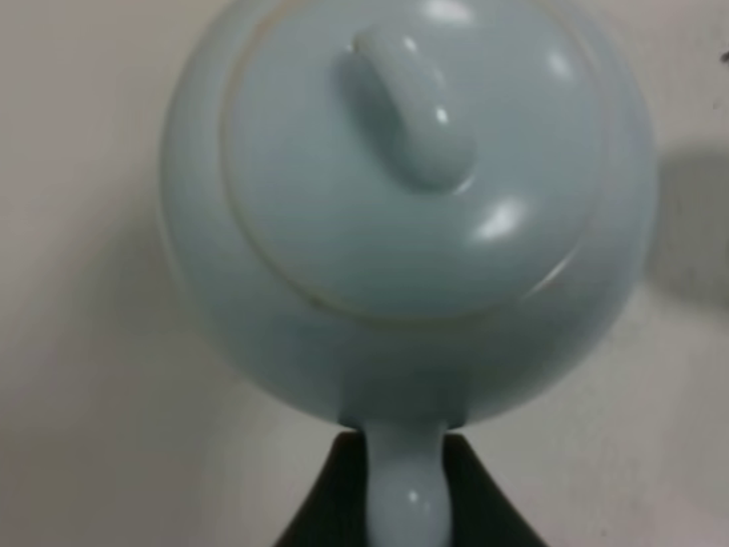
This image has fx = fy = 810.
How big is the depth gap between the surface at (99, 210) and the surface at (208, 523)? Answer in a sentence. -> From the camera, the surface at (99, 210) is more distant than the surface at (208, 523) by 0.040 m.
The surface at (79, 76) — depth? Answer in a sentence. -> The surface at (79, 76) is at a depth of 0.315 m.
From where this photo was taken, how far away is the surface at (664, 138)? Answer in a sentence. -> The surface at (664, 138) is at a depth of 0.269 m.
